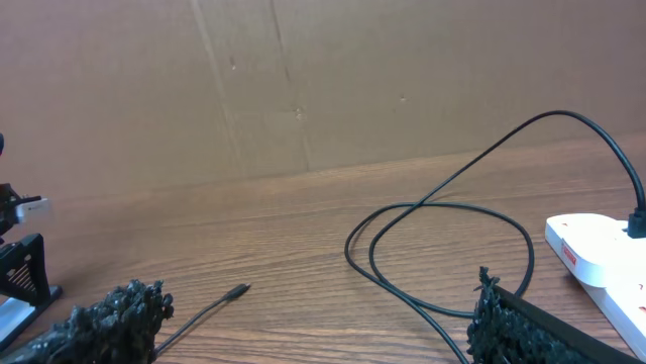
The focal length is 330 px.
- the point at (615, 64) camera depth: 19.5 inches
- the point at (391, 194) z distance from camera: 20.2 inches
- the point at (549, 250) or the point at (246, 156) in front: The point at (549, 250)
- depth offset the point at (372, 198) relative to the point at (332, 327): 7.9 inches
